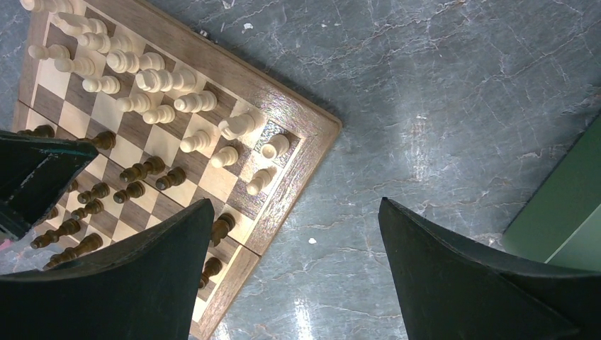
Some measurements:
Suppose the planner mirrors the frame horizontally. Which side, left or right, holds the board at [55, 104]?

right

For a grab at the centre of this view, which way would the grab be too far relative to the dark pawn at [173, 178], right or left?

right

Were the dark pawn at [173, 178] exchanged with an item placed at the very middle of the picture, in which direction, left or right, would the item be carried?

left

